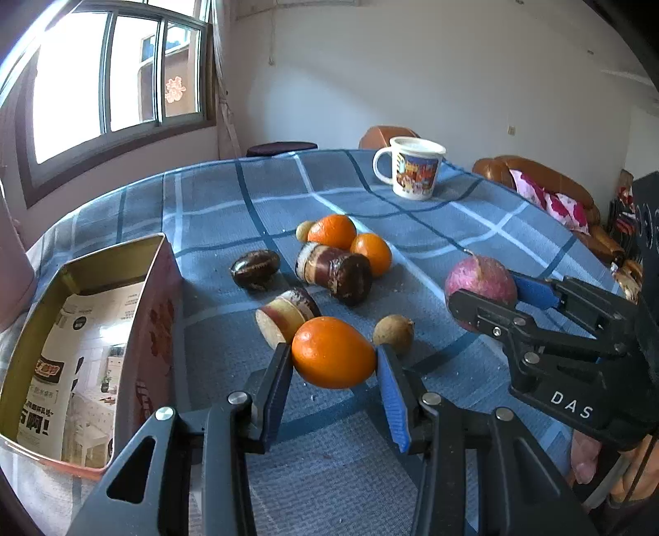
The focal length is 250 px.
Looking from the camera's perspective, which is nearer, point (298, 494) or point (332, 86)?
point (298, 494)

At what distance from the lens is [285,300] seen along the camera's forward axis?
15.2 centimetres

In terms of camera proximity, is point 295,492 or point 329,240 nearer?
point 295,492

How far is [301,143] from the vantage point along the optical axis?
202.2 centimetres

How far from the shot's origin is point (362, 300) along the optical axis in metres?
0.195

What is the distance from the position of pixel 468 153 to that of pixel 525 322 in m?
2.805

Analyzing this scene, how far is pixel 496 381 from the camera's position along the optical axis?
138 mm

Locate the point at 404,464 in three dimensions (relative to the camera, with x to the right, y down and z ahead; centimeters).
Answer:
(3.7, 9.3, 10.3)

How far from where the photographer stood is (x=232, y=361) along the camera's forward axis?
0.488 feet

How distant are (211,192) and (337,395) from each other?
0.340 metres

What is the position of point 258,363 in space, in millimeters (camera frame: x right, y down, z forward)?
(-47, 50, 150)

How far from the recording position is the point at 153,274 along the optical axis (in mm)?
147

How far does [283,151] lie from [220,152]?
29.27 inches

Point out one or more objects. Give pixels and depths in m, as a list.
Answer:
- radish [478,276]: 0.129 m
- mug [414,173]: 0.372 m
- small brown fruit [393,332]: 0.149 m
- open tin box [157,297]: 0.146 m
- dark nut-like fruit [255,268]: 0.191 m

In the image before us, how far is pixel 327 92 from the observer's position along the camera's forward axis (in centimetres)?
190.2

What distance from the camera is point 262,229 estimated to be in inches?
11.53

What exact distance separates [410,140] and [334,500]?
1.633 ft

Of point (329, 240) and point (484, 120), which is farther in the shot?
point (484, 120)
